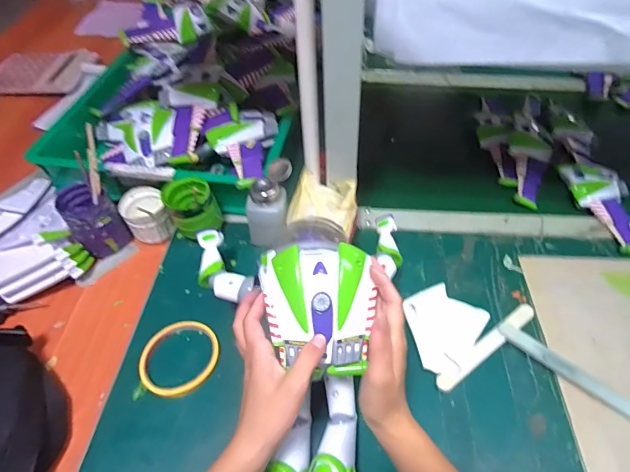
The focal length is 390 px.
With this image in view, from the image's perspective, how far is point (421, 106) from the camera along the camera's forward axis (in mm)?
891

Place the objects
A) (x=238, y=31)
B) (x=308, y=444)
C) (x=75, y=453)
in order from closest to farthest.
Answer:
(x=308, y=444) < (x=75, y=453) < (x=238, y=31)

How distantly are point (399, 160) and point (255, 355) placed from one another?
74.7cm

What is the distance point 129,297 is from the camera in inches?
21.96

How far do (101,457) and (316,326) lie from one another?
27.7 cm

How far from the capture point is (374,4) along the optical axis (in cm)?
38.9

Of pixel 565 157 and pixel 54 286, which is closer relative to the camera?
pixel 54 286

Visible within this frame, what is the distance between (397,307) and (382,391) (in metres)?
0.072

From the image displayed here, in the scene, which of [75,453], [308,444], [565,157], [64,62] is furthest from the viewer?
[64,62]

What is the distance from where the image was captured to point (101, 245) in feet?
1.877

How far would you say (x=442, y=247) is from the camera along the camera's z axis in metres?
0.583

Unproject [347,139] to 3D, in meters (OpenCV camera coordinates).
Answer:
(0.043, -0.121, 0.490)

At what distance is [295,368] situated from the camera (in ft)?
1.075

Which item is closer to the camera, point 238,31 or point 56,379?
point 56,379

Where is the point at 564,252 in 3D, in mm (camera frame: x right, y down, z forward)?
(386, 25, 572)

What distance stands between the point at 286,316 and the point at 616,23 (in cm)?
43.2

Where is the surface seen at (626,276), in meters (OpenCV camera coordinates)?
(0.458, 0.060, 0.533)

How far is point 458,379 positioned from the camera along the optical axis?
0.451 meters

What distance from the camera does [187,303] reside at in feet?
1.760

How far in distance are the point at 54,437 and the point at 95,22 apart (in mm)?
1030

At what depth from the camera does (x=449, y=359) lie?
46.4 cm

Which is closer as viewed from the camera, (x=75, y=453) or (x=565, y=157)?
(x=75, y=453)
